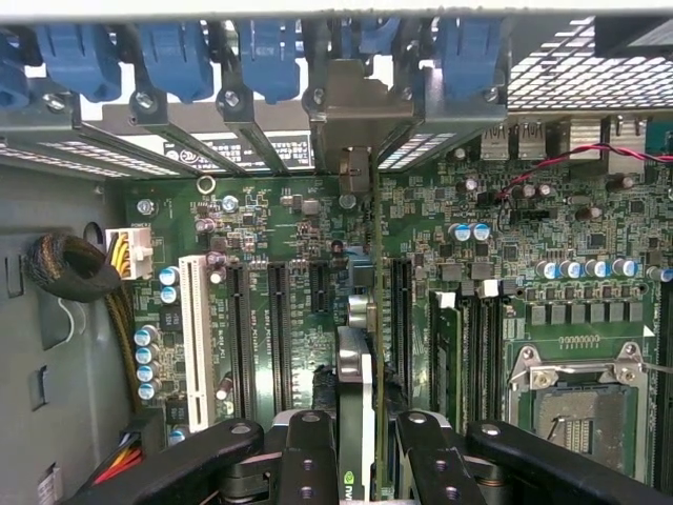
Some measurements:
Which one is closer up, the motherboard at <505, 242> or the gpu at <358, 368>?
=> The gpu.
Answer this for the image: point <565, 384> closer to the camera than the blue retaining clips at <272, 53>? (yes/no)
=> No.
What is the direct line distance between point <565, 384> and the motherboard at <505, 242>?
=> 8.3 centimetres.
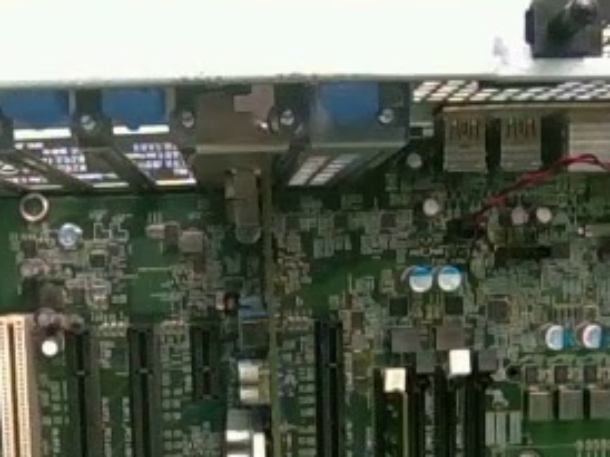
Which one is closer up, point <161, 215> or point <281, 119>?
=> Point <281, 119>.
What is the direct line distance between point <161, 215> and point <281, 119>?
=> 11.5 centimetres.
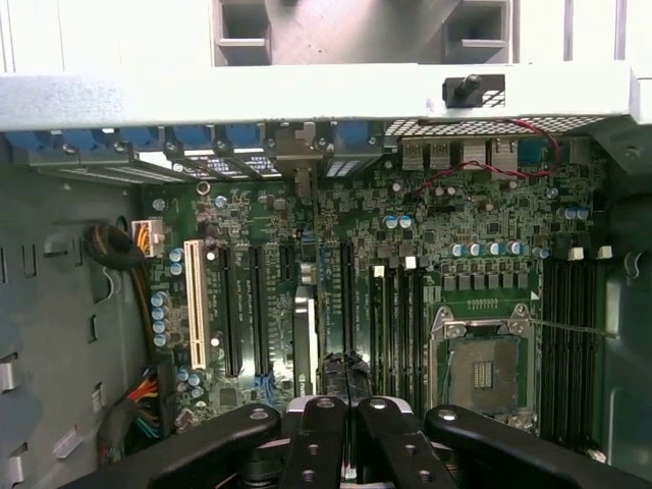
Which one is closer up, point <448, 100> or the green motherboard at <479, 219>?
=> Point <448, 100>.
What is the direct line distance between point <175, 361> and the gpu at <304, 337>?
=> 11.7 centimetres.
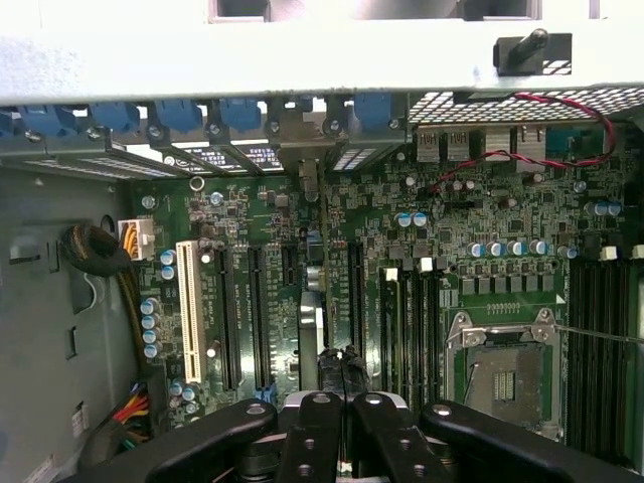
Which one is closer up, point <96, 167> or point <456, 370>?
=> Point <96, 167>.
What is the direct line distance between point <171, 251> and the motherboard at <483, 253>?
=> 19.2 centimetres.
